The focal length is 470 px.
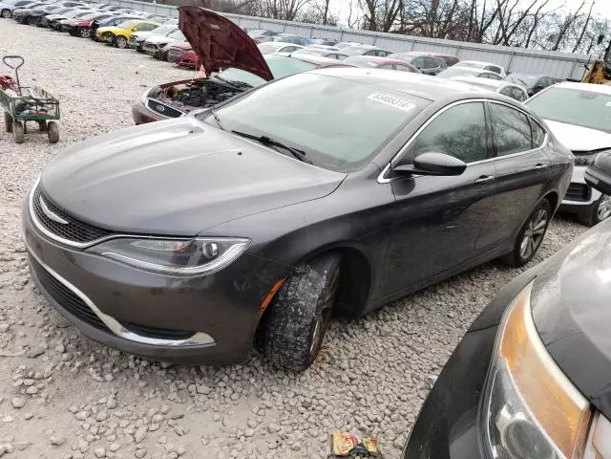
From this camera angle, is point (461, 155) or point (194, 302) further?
point (461, 155)

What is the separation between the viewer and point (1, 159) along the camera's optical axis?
549 cm

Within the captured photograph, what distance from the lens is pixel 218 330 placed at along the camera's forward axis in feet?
7.22

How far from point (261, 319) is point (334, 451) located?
726 millimetres

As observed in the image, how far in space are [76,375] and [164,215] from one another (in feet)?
3.25

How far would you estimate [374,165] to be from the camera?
2705 millimetres

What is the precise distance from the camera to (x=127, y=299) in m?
2.08

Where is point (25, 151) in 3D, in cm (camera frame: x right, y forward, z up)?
(-350, 592, 97)

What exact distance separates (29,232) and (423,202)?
218cm

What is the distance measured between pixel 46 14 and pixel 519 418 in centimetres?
3386

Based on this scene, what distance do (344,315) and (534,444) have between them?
1.84 metres

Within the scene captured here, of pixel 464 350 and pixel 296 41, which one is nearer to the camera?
pixel 464 350

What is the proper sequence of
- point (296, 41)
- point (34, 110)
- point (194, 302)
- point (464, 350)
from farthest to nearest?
point (296, 41), point (34, 110), point (194, 302), point (464, 350)

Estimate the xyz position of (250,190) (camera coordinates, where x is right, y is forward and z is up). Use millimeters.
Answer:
(-273, 2359, 193)

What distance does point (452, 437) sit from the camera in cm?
134

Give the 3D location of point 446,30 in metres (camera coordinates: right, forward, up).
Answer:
(12.14, 40.84, 17.16)

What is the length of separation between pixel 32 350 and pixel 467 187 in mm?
2780

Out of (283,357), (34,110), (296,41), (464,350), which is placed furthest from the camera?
(296,41)

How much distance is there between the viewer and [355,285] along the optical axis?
2.78 meters

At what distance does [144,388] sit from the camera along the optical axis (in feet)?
7.88

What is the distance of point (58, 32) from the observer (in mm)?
25688

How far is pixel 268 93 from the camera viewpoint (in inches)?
143

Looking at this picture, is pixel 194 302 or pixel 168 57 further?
pixel 168 57
